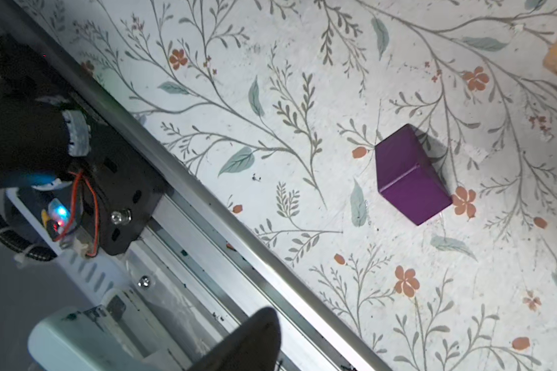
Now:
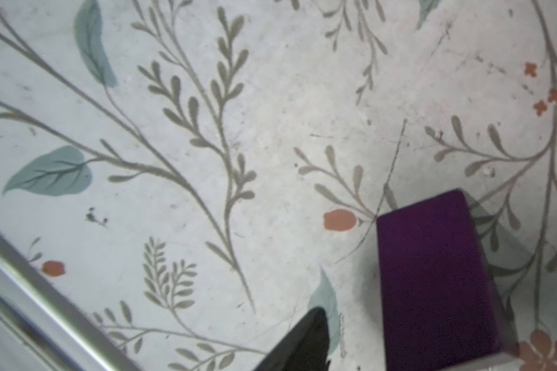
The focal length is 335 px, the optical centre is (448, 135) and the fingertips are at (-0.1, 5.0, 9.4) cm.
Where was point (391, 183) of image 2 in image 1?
[379, 129]
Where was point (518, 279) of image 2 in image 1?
[443, 161]
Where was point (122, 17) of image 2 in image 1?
[266, 86]
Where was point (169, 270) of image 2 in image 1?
[287, 196]
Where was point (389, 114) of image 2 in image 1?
[373, 98]
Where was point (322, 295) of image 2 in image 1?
[356, 192]
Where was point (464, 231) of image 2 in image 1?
[413, 141]
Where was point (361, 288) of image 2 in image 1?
[373, 184]
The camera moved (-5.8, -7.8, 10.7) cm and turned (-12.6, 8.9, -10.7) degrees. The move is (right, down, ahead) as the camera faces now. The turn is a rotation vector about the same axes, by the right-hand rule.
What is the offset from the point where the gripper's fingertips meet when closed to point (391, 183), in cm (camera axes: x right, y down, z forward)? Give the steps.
Match in image 1: (379, 129)
Lens distortion: small
Corrected for the turn = (379, 129) rotated by (12.6, -8.9, 10.7) degrees = (329, 33)
Parallax in y = 33 − 183 = -150 px
Pixels from centre = 33 − 135 = -102 px
Depth = (focal length × move down − pixels from centre × move ahead) ÷ parallax = (335 × (-7.8) − (-102) × 10.7) ÷ (-150) = (-2613 − (-1091.4)) ÷ (-150) = -1521.6 ÷ (-150) = 10.1 cm
Right of the camera = (x − centre x) × depth ÷ focal length = (391 − 448) × 10.1 ÷ 335 = -1.7 cm
Down from the camera = (y − centre y) × depth ÷ focal length = (183 − 135) × 10.1 ÷ 335 = 1.4 cm
Offset = (right, down, depth) − fingertips = (-1.7, 1.4, 10.1) − (-0.1, 5.0, 9.4) = (-1.6, -3.6, 0.7) cm
Between the fingers? no
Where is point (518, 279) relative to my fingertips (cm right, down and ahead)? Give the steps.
Match in image 1: (443, 161)
Lens distortion: small
Corrected for the turn = (443, 161) rotated by (12.6, -8.9, 10.7) degrees = (392, 81)
Parallax in y = 81 − 279 = -198 px
Pixels from centre = 81 − 135 = -54 px
Depth = (focal length × move down − pixels from centre × move ahead) ÷ parallax = (335 × (-7.8) − (-54) × 10.7) ÷ (-198) = (-2613 − (-577.8)) ÷ (-198) = -2035.2 ÷ (-198) = 10.3 cm
Right of the camera ≈ 2.2 cm
Down from the camera ≈ 4.2 cm
Offset = (right, down, depth) − fingertips = (2.2, 4.2, 10.3) − (-0.1, 5.0, 9.4) = (2.3, -0.8, 0.9) cm
Between the fingers? maybe
